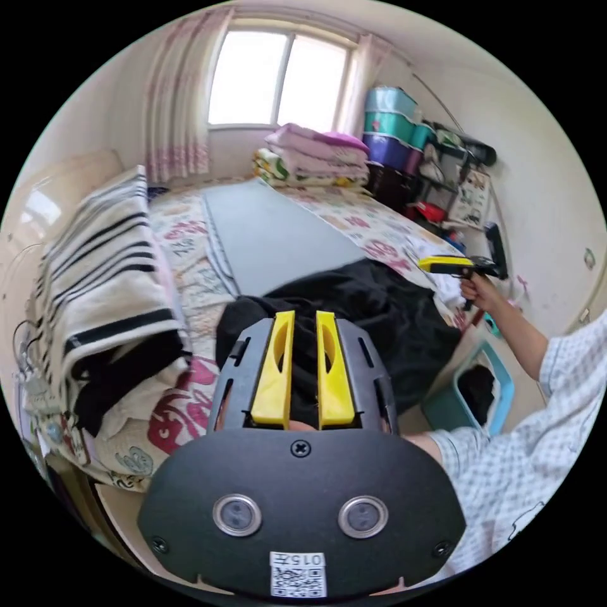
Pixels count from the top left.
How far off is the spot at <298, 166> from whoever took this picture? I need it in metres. The spot at <298, 166> appears at a camera distance of 1.163 metres.
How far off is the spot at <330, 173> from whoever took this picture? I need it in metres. The spot at <330, 173> appears at a camera distance of 1.312 metres.
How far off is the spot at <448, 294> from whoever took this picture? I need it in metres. The spot at <448, 294> appears at a camera distance of 0.595 metres.
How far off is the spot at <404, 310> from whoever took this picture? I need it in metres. The spot at <404, 310> appears at a camera distance of 0.478 metres.
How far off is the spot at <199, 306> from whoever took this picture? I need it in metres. The spot at <199, 306> appears at a camera distance of 0.426 metres.
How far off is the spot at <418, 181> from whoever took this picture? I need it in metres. The spot at <418, 181> appears at a camera distance of 1.783 metres.
